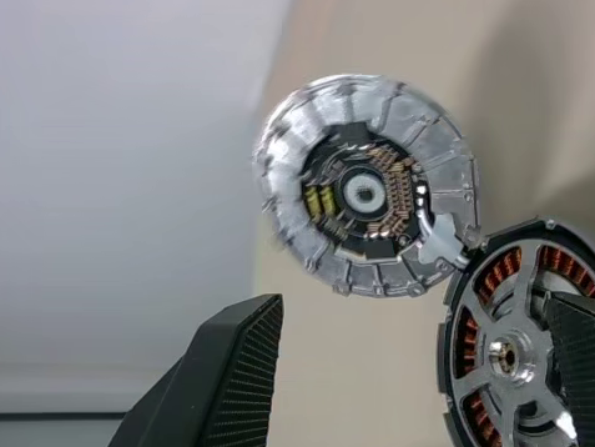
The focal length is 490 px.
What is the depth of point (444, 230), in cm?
17.9
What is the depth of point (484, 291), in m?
0.180
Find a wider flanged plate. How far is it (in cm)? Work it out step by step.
Location: (366, 172)
Opposite edges: (306, 86), (434, 284)
Size in the image = √((434 - 306)² + (284 - 86)²) = 236 px
True size ≈ 8.8 cm
Depth = focal length · true size / size in the image = 490 · 8.8 / 236 = 18.3 cm
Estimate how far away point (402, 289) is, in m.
0.199
